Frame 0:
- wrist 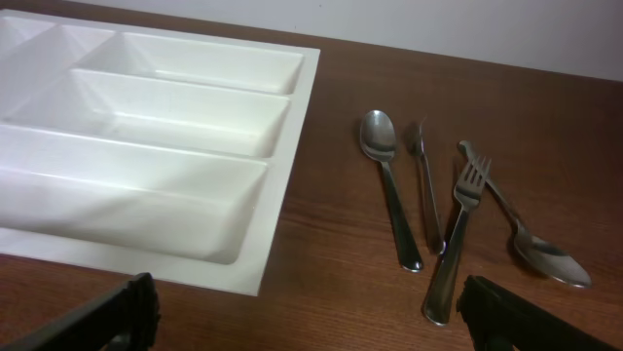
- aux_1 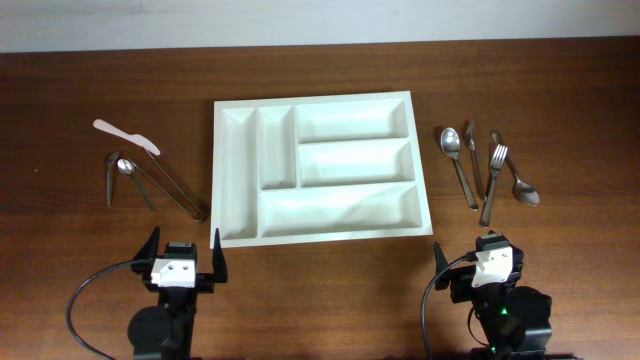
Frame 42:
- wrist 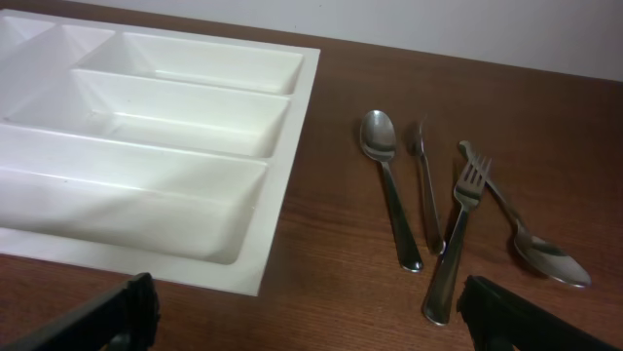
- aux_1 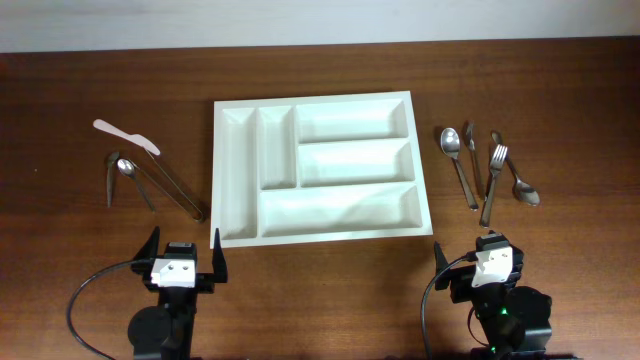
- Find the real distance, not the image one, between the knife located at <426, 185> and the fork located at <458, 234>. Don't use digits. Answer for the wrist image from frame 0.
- six centimetres
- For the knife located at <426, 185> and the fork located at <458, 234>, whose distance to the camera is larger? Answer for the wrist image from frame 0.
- the knife
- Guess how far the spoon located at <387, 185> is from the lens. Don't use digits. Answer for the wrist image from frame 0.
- thirty-two centimetres
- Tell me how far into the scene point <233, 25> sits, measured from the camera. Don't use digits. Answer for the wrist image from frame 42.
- fifty-eight centimetres
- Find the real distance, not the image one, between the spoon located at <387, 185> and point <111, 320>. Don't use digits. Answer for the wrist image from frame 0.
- twenty-seven centimetres
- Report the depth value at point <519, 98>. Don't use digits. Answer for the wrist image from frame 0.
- forty-seven centimetres
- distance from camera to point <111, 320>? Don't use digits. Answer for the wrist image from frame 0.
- seven centimetres
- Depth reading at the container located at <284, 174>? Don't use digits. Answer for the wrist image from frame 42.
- twenty-five centimetres
